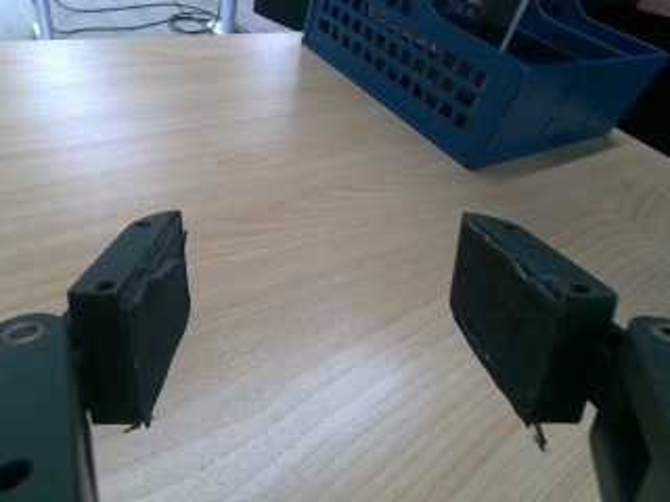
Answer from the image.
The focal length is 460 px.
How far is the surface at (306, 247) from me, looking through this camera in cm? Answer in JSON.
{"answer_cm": 27.0}
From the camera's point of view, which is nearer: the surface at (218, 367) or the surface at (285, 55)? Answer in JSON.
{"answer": "surface at (218, 367)"}
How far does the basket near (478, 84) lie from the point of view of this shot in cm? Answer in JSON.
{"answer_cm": 36.7}
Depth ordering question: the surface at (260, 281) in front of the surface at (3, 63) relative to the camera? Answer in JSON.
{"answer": true}
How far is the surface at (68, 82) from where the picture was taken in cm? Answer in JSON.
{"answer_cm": 33.1}
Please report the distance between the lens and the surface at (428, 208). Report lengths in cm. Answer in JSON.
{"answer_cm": 33.5}
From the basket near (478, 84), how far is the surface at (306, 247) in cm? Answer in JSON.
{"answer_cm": 20.7}
